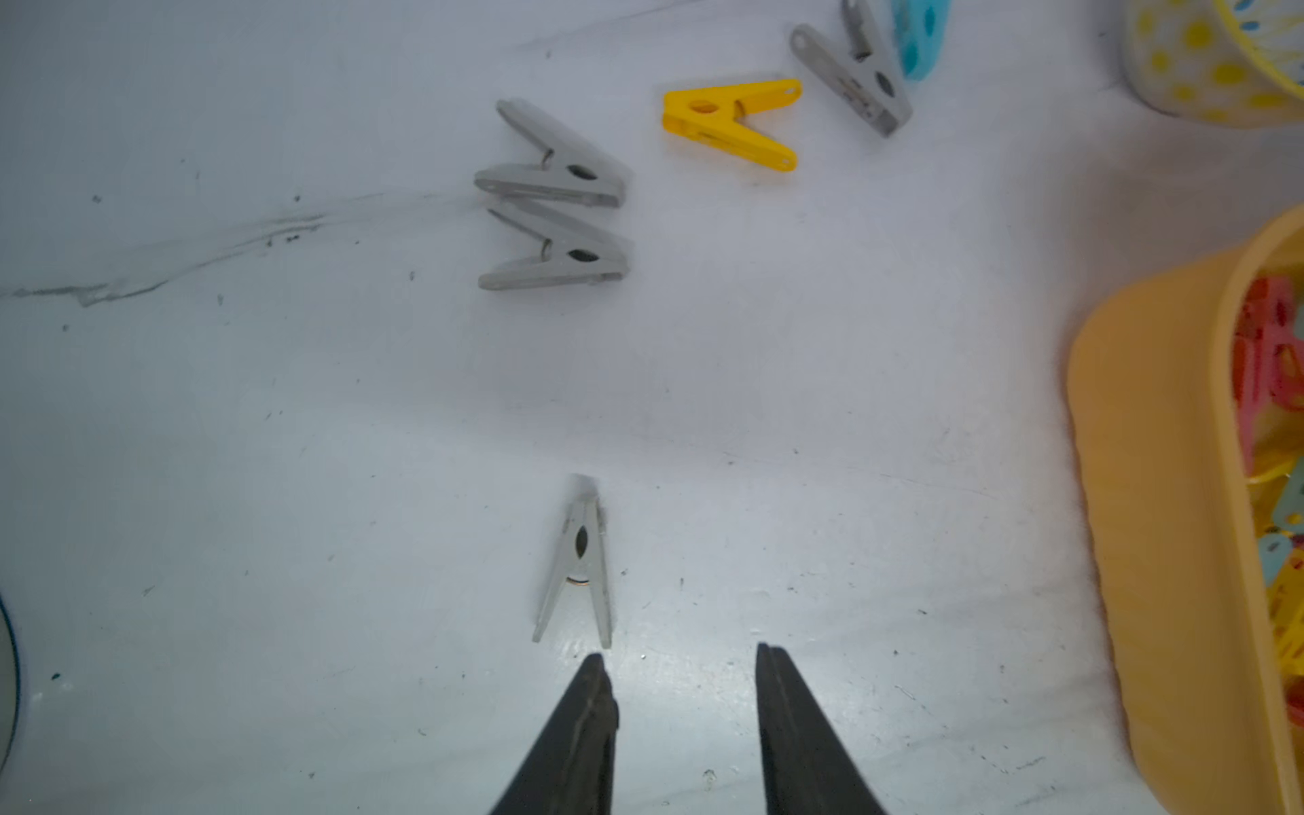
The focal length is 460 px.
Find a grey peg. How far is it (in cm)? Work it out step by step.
Location: (854, 70)
Edges: (829, 88), (894, 51)
Size in the image = √((894 − 829)² + (88 − 51)²) = 75 px
Real size ≈ 2.9 cm
Depth = focal length × real size ÷ size in the image = 460 × 2.9 ÷ 75 = 17.8 cm
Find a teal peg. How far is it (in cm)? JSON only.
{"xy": [917, 35], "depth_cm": 18.4}
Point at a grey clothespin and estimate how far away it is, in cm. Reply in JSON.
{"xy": [583, 558], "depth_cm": 18.4}
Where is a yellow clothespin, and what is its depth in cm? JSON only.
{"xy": [734, 122], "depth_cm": 17.7}
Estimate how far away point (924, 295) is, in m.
0.194
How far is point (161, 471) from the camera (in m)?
0.174
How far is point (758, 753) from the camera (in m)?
0.192
